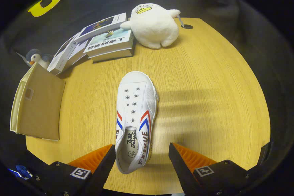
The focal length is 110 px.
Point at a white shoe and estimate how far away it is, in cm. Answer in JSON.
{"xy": [135, 118], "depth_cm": 20.0}
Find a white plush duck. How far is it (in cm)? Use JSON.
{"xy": [153, 24], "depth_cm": 22.8}
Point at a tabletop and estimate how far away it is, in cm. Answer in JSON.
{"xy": [209, 88], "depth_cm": 23.6}
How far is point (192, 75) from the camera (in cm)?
26.0
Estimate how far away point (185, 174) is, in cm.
7.6
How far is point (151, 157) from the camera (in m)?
0.212
